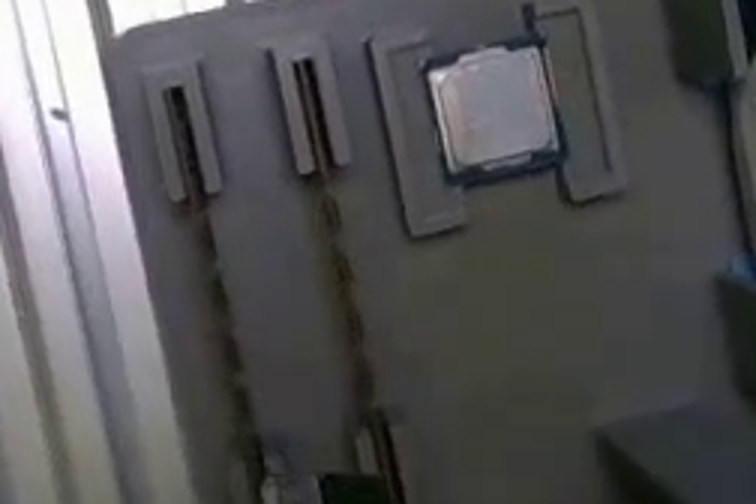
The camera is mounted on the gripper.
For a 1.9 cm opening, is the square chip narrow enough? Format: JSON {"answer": false}
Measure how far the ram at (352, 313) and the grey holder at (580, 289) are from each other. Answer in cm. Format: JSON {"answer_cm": 6.8}
